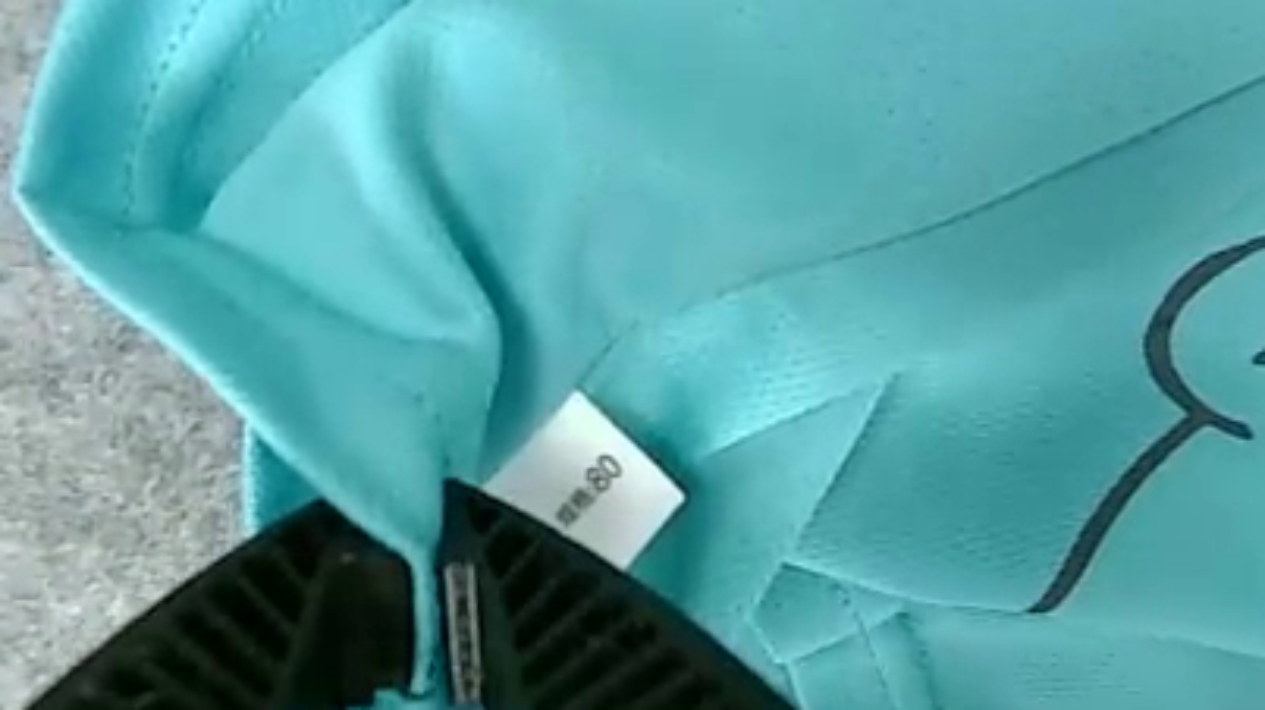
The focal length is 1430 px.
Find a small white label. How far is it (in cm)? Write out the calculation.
Position in the image: (582, 479)
Edges: (530, 437), (644, 546)
Span in pixels = √((644 − 530)² + (546 − 437)²) = 158 px
Actual span ≈ 1.8 cm
Distance from the camera = focal length × actual span / span in pixels = 1430 × 1.8 / 158 = 16.3 cm
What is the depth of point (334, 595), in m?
0.118
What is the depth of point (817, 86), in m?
0.144
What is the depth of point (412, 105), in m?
0.142
